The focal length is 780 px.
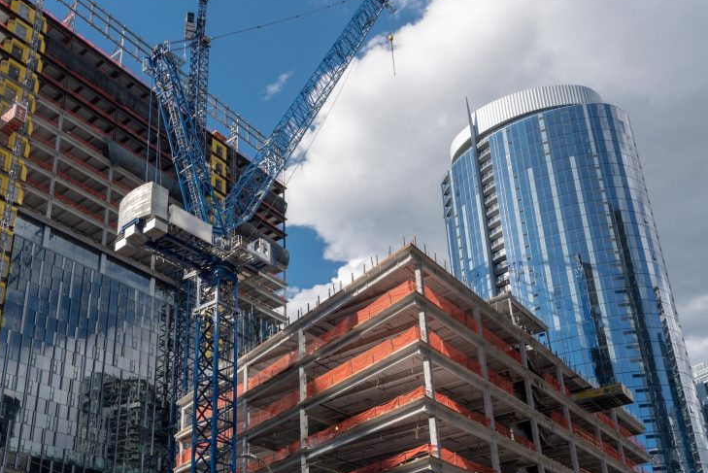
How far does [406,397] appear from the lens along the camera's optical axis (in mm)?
51250

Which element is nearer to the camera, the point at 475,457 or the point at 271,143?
the point at 475,457

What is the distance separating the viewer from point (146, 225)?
6442cm

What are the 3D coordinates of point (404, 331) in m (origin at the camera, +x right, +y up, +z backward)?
(3.61, -6.84, -56.28)

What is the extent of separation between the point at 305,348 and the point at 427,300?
42.3 ft

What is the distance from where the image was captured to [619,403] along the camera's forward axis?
3050 inches

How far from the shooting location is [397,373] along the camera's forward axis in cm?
5596

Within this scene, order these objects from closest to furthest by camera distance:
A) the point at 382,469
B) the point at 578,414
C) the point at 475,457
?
the point at 382,469 → the point at 475,457 → the point at 578,414

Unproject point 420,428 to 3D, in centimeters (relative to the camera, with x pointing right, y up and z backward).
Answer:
(459, -1343, -5473)

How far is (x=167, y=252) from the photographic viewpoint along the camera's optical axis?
66907 mm

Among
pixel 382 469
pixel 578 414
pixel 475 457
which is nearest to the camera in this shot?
pixel 382 469

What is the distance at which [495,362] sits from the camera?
63084 millimetres

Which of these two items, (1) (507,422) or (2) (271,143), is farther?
(2) (271,143)

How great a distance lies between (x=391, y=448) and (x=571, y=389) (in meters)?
28.0

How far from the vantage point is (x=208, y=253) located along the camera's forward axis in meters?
67.5

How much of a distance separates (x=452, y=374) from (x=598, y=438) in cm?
3029

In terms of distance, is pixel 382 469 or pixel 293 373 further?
pixel 293 373

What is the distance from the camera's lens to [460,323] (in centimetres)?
5753

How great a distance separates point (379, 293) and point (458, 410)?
12.0 m

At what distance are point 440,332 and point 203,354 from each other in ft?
70.4

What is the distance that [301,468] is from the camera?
2229 inches

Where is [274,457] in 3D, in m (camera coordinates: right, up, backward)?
(-6.15, -17.07, -59.90)

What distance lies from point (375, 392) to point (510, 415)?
11.4 m
